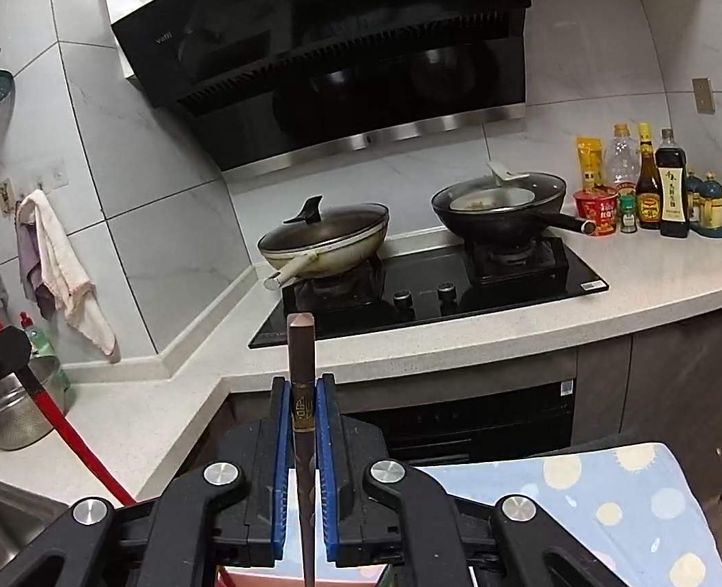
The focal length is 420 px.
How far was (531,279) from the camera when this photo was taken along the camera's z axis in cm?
86.3

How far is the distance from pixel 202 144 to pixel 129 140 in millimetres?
298

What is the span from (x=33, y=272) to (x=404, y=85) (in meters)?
0.975

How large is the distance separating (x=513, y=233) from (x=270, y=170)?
70.0cm

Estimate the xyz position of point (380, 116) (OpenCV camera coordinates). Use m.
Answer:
(0.059, -0.460, 1.041)

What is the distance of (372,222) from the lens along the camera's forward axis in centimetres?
94.0

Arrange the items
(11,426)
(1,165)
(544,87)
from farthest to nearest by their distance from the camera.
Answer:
1. (544,87)
2. (1,165)
3. (11,426)

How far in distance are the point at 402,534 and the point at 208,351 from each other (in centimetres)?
92.1

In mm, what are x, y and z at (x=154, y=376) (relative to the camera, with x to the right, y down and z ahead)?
(-434, 180, 814)

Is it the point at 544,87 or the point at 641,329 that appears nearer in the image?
the point at 641,329

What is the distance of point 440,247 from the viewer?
1.205 m

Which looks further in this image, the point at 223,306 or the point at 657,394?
the point at 223,306

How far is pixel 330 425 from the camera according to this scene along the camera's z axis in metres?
0.099

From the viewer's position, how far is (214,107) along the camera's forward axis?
3.188 ft

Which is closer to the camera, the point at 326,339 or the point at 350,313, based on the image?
the point at 326,339

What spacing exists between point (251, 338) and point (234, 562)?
867 mm

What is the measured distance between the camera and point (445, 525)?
0.213ft

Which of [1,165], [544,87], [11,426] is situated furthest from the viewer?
[544,87]

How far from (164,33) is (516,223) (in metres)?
0.855

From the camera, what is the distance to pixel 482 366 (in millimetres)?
723

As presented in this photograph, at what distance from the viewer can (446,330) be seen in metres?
0.769

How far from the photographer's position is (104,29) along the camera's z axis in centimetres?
69.9

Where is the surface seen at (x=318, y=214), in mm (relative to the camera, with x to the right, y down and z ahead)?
(-95, -178, 949)
